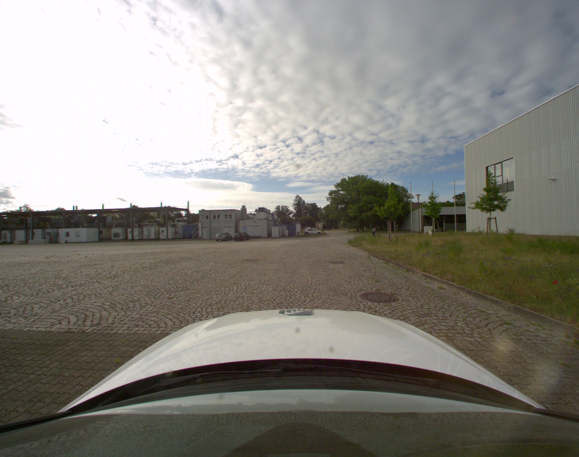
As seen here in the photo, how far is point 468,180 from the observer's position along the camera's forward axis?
115 feet

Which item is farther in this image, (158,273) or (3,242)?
(3,242)

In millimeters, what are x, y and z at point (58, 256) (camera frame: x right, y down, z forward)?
(-17408, 2152, 16020)

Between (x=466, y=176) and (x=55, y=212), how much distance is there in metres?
81.3

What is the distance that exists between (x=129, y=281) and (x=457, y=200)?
4001cm

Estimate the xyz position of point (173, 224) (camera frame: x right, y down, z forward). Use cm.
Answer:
(-2799, -64, 5030)

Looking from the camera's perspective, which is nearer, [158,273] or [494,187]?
[158,273]

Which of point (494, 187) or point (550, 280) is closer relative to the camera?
point (550, 280)

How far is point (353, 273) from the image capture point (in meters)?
7.30

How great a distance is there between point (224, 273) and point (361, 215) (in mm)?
58275

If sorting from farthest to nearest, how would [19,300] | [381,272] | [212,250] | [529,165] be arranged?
[529,165] > [212,250] > [381,272] > [19,300]

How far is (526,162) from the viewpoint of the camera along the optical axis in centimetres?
2561

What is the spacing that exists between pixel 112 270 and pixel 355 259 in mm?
10647

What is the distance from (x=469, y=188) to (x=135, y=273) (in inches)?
1737

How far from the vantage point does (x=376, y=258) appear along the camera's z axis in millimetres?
11191

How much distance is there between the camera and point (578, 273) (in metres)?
3.80

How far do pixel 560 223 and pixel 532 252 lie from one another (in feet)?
73.1

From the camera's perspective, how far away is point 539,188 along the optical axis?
24236 mm

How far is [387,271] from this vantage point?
7.65 m

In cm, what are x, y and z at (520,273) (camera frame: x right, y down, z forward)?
(472, 95, 451)

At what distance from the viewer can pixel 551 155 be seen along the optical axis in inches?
903

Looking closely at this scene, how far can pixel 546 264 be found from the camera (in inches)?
182

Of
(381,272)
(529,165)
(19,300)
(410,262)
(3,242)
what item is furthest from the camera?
(3,242)
